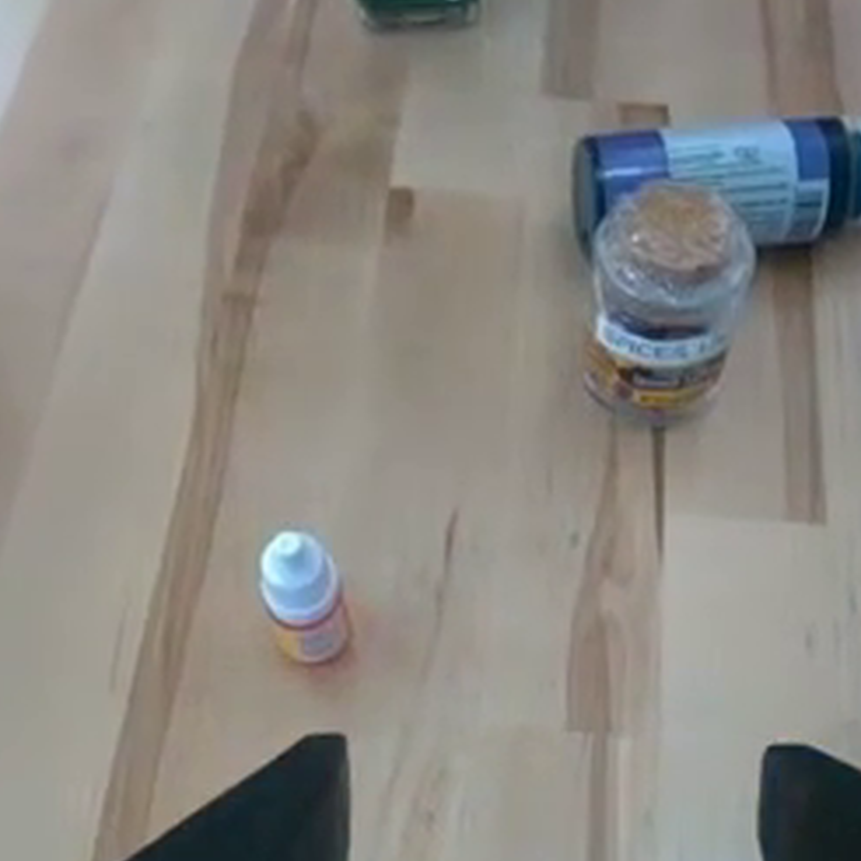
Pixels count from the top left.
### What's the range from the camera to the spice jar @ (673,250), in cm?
I'd estimate 27.2 centimeters.

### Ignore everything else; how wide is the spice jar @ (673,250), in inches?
My estimate is 1.4 inches.

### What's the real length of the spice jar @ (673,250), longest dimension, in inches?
2.4 inches or so.

